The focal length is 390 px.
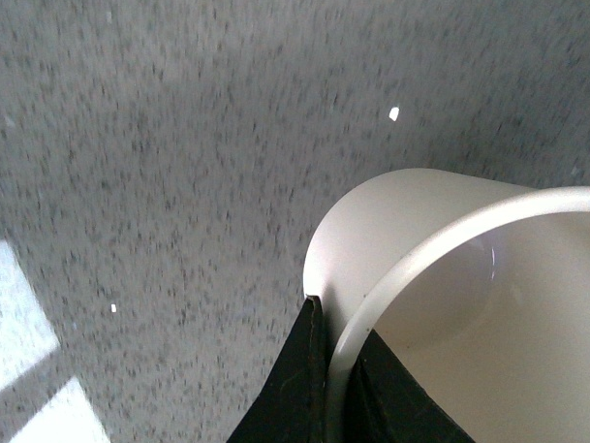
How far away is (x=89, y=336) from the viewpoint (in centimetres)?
19.1

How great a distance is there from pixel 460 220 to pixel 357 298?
24 mm

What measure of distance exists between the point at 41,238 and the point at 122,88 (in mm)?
83

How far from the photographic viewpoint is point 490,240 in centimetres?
16.2

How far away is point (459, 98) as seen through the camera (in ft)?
0.666

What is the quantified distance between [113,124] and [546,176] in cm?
22.7

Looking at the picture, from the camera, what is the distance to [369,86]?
198 mm

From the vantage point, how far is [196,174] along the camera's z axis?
19.2 centimetres

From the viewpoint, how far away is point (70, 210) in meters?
0.187

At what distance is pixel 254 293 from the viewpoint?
0.198m

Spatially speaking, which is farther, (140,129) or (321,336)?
(140,129)

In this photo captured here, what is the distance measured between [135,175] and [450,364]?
0.544 ft

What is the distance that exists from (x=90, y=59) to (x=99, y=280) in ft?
0.352

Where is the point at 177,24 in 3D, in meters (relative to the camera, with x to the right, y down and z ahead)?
(-0.057, -0.095, 0.187)

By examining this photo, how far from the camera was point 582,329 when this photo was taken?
0.403 ft

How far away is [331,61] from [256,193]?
76 mm

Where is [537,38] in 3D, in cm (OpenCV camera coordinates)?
(12.8, -9.6, 20.5)

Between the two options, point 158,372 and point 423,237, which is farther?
point 158,372

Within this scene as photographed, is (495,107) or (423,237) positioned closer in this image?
(423,237)

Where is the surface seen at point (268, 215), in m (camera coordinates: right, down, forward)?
(-0.013, -0.003, 0.196)

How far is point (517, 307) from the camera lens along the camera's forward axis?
148mm
